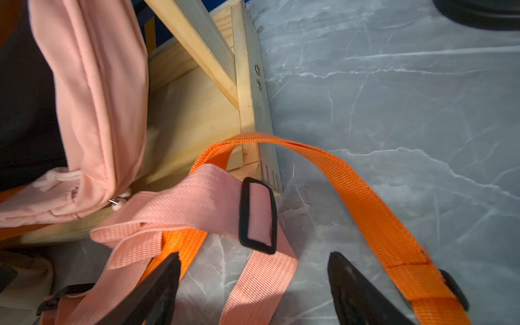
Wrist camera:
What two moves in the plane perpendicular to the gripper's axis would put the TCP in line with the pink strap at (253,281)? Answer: left by 2mm, then down by 72mm
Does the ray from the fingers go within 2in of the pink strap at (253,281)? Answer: nope
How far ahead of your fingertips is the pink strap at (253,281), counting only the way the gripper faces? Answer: about 35mm
